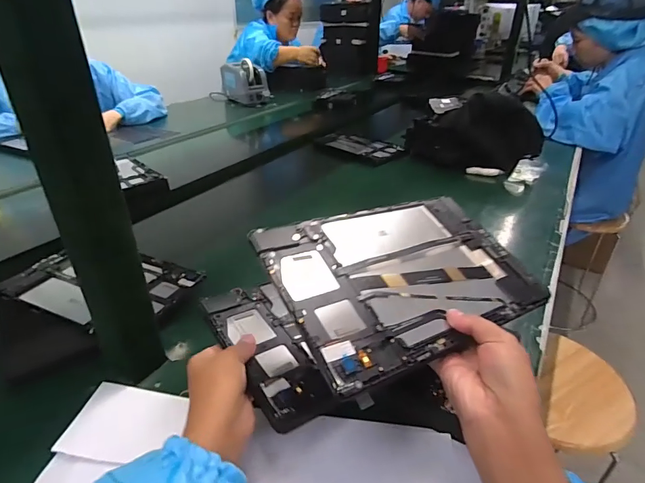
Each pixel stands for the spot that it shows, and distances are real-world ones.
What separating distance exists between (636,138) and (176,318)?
1372mm

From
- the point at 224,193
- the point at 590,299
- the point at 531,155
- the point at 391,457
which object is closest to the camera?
the point at 391,457

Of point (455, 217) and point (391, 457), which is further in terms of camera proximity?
point (455, 217)

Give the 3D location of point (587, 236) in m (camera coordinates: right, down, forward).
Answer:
(1.014, -0.019, 1.527)

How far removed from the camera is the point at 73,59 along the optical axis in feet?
0.922

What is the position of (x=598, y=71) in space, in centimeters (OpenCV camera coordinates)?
(86.0, -53.0, 124.2)

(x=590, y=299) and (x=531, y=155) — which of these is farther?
(x=590, y=299)

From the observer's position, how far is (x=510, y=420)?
24.5 centimetres

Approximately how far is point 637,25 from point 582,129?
0.318m

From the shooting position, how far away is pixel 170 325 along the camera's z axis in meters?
0.480

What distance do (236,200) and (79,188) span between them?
49.8 centimetres

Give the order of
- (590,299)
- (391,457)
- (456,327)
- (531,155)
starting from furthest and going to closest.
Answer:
(590,299) > (531,155) > (391,457) > (456,327)

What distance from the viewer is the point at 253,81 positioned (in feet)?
4.933

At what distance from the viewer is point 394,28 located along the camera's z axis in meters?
2.157

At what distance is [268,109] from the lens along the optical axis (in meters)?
1.450

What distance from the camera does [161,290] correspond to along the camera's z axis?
0.530 meters

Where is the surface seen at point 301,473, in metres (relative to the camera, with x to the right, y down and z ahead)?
(-0.018, 0.197, 0.338)

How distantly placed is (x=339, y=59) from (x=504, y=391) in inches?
84.51

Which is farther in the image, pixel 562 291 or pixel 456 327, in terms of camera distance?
pixel 562 291

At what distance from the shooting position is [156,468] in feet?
0.791

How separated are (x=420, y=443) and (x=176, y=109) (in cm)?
164.0

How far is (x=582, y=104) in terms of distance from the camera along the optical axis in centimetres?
114.4

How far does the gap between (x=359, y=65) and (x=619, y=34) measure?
47.99 inches
